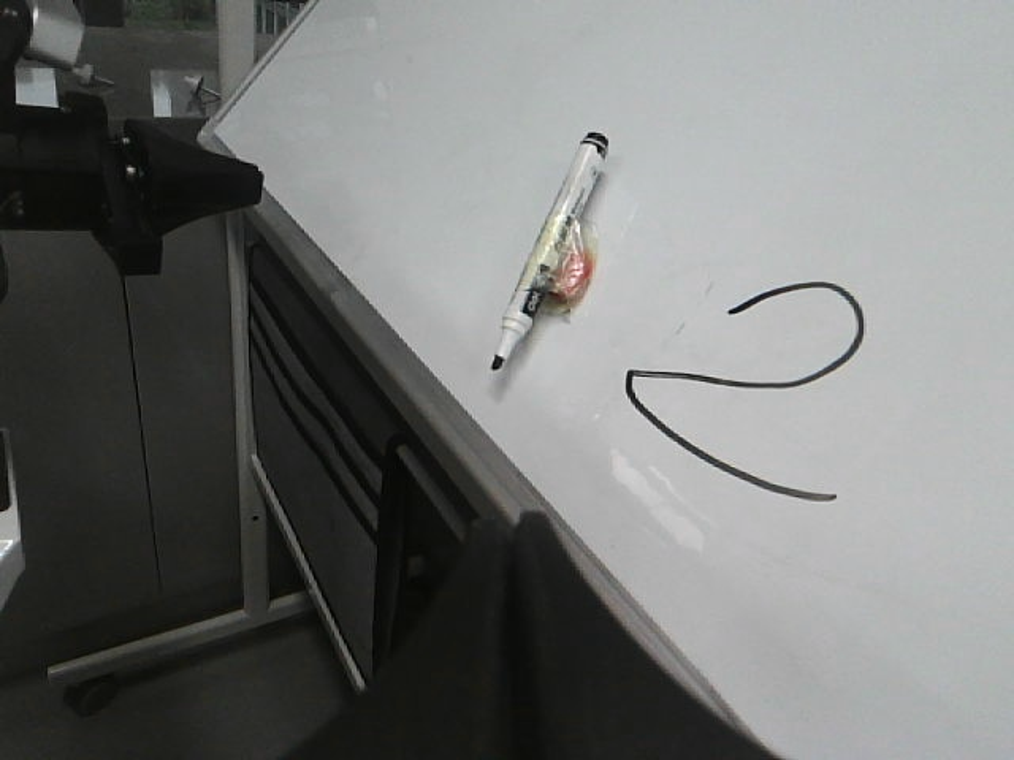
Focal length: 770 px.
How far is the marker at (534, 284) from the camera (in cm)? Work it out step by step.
Actual size: about 13.6 cm
Edge pixels: (498, 368), (600, 134)
Size in the image = sqrt((600 - 498)^2 + (368 - 134)^2) = 255 px
Distance from the camera = focal length * actual size / size in the image = 770 * 13.6 / 255 = 41.1 cm
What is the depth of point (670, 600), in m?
0.29
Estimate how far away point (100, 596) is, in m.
1.16
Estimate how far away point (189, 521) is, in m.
1.16
